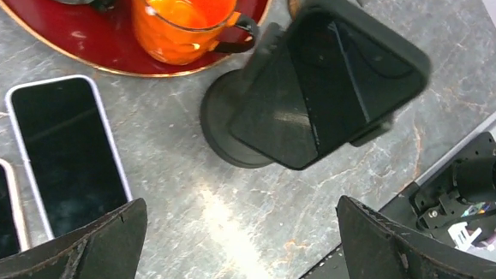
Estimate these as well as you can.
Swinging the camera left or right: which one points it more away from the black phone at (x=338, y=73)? Left
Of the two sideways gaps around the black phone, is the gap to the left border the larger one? Yes
